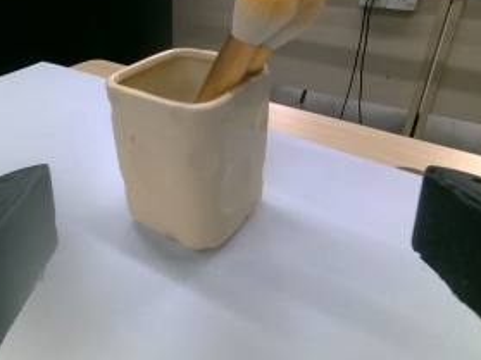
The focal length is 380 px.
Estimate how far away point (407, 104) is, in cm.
131.3
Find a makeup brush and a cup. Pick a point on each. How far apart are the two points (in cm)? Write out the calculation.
Makeup brush: pixel (264, 11), depth ≈ 18.4 cm
Cup: pixel (190, 145), depth ≈ 19.9 cm
Offset across the image ≈ 7.5 cm
Depth offset = 19.9 − 18.4 = 1.5 cm
Straight-line distance = √(offset across the image² + depth offset²) = √(7.5² + 1.5²) = 7.6 cm
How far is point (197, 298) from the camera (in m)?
0.22
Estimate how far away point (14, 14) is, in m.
1.04
